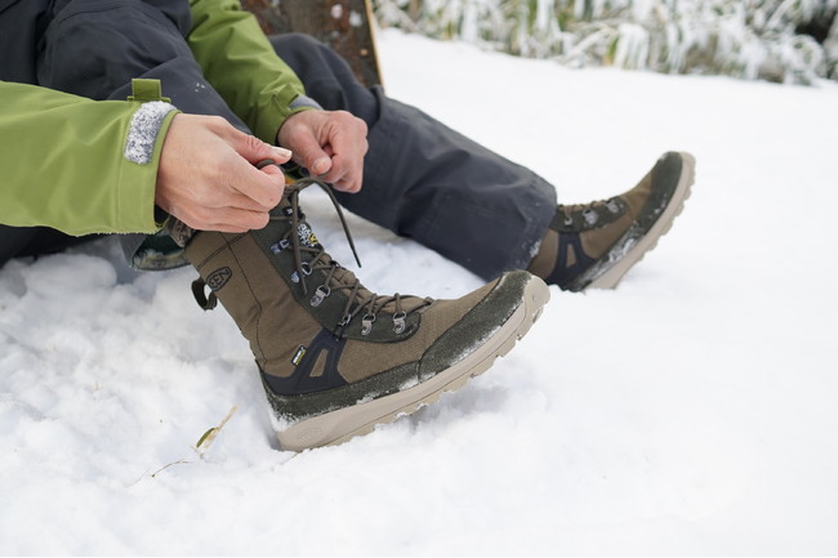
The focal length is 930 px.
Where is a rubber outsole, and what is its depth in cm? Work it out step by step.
Location: (422, 391)
Edges: (290, 450), (548, 298)
Size in pixels = sqrt((548 - 290)^2 + (450 - 298)^2) = 299 px
Real size ≈ 29.6 cm
Distance from the camera = focal length * real size / size in pixels = 930 * 29.6 / 299 = 92.1 cm
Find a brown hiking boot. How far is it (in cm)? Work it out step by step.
Location: (348, 329)
Edges: (194, 290), (490, 362)
Size in pixels = sqrt((490 - 194)^2 + (362 - 290)^2) = 305 px
Real size ≈ 30.9 cm
Distance from the camera = focal length * real size / size in pixels = 930 * 30.9 / 305 = 94.2 cm
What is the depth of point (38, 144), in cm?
78.9
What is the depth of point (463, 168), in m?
1.203
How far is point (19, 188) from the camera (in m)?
0.797
